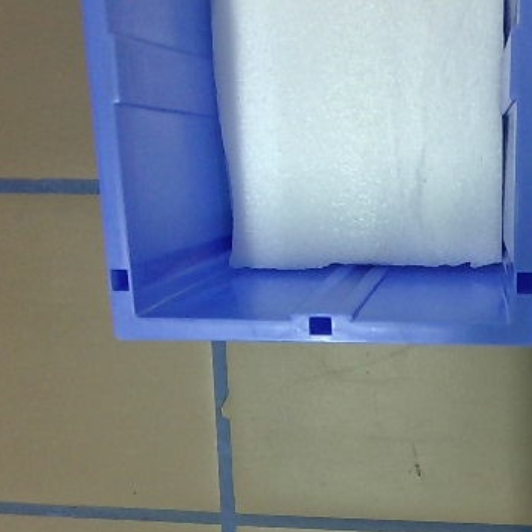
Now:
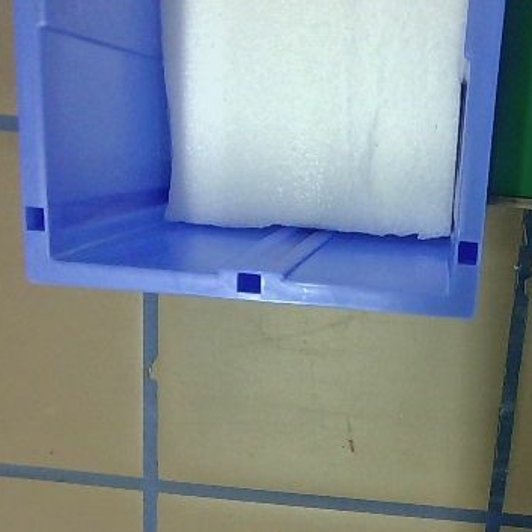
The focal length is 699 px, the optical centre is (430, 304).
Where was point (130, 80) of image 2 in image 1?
[192, 140]
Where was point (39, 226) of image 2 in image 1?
[124, 286]
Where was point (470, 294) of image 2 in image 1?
[531, 322]
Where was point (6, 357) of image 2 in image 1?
[87, 406]
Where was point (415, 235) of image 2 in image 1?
[467, 264]
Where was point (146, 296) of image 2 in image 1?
[218, 341]
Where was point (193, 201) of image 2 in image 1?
[255, 247]
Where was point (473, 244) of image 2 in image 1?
[531, 274]
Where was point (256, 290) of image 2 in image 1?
[328, 331]
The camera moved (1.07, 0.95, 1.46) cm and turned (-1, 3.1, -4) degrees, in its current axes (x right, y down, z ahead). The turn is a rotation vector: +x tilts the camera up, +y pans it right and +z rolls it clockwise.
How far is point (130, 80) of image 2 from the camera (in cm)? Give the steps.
Match in image 1: (192, 140)
Lens distortion: small
Corrected for the turn = (192, 140) rotated by (1, -3.1, 4) degrees = (161, 106)
Shift in x = 161 - 130 = 31 px
Pixels from centre = 161 - 430 = -269 px
Depth = (focal length · move right - pixels from centre · move ahead) / shift = (699 · 1.07 - (-269) · 1.46) / 31 = (747.93 - (-392.74)) / 31 = 1140.67 / 31 = 36.8 cm
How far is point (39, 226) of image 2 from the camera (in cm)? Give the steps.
Match in image 1: (124, 286)
Lens distortion: small
Corrected for the turn = (124, 286) rotated by (1, -3.1, 4) degrees = (80, 250)
Shift in x = 80 - 39 = 41 px
Pixels from centre = 80 - 430 = -350 px
Depth = (focal length · move right - pixels from centre · move ahead) / shift = (699 · 1.07 - (-350) · 1.46) / 41 = (747.93 - (-511)) / 41 = 1258.93 / 41 = 30.7 cm
